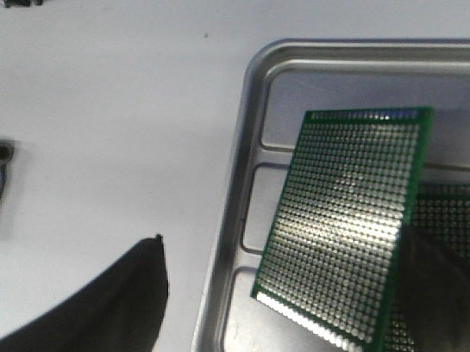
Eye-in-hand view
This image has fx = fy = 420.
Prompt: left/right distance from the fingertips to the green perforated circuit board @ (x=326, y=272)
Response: right 0.6 inches

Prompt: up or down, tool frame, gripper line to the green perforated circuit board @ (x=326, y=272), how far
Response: down 0.5 inches

